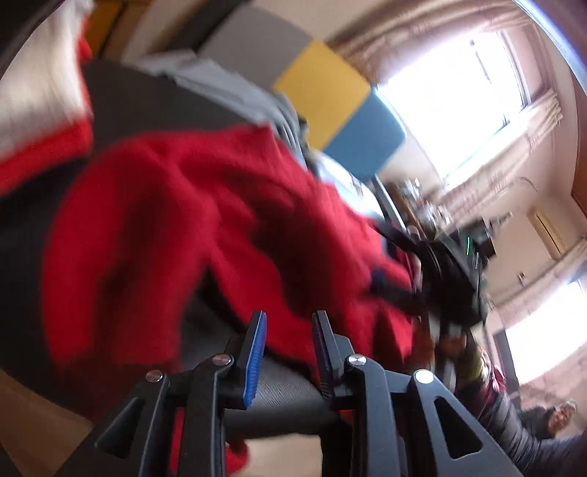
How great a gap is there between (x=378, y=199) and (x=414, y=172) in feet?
2.186

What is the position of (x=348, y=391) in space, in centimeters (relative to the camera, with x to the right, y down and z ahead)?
(2.1, 4.7, 6.6)

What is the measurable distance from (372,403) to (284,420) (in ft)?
0.417

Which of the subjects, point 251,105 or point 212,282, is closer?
point 212,282

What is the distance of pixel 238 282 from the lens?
18.3cm

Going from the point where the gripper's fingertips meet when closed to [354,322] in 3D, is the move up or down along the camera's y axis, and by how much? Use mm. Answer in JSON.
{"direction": "down", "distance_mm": 28}

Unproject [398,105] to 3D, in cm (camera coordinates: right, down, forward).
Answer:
(72.1, -98.2, 110.7)

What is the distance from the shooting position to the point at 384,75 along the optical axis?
791mm

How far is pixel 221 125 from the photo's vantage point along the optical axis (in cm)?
33.5

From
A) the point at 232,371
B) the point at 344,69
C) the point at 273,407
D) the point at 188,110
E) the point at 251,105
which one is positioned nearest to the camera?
the point at 232,371

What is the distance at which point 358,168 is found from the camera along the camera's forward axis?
1.115 meters

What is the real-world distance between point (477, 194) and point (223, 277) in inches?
80.97

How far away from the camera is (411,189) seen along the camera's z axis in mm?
1429

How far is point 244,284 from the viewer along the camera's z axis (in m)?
0.186

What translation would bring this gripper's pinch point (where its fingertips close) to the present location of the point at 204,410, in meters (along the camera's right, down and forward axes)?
(-0.024, 0.010, -0.079)

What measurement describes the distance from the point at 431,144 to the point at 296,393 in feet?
6.099

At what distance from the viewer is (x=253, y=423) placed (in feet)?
0.418

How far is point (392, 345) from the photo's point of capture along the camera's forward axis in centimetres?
21.2

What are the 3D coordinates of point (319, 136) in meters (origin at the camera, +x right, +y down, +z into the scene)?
(0.148, -0.566, 0.960)

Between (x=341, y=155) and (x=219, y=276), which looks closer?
(x=219, y=276)

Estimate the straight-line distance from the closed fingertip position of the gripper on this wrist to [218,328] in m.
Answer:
0.061

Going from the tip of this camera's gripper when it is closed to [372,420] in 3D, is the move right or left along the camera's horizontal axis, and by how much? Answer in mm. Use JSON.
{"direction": "right", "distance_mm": 23}

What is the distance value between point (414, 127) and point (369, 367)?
172.1 cm

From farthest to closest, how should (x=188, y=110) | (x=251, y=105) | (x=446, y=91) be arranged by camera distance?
(x=446, y=91) → (x=251, y=105) → (x=188, y=110)

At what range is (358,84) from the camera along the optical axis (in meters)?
0.809

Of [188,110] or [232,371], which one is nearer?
[232,371]
